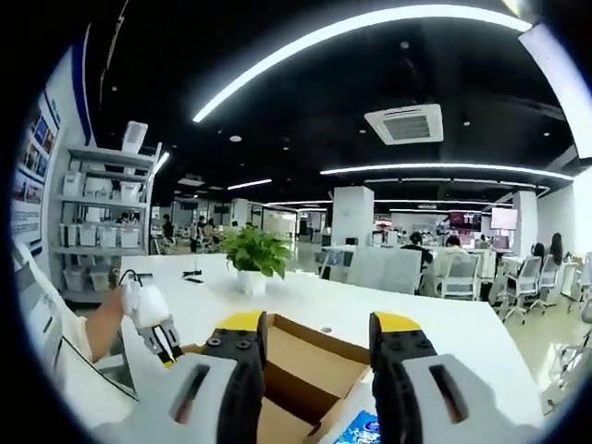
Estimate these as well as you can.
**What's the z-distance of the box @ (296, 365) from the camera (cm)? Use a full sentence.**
The z-distance from the camera to the box @ (296, 365) is 30.1 cm.

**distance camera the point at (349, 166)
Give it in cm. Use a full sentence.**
From the viewpoint of this photo, the point at (349, 166) is 414.6 cm away.

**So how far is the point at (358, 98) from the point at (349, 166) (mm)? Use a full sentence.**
A straight line from the point at (358, 98) to the point at (349, 166) would be 2206 mm long.

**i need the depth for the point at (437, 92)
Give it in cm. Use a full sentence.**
The distance between the lens and the point at (437, 92) is 149.2 cm.

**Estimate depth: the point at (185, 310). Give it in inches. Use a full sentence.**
The z-distance from the camera to the point at (185, 310) is 22.7 in.

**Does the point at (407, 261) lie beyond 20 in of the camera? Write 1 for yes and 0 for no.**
1

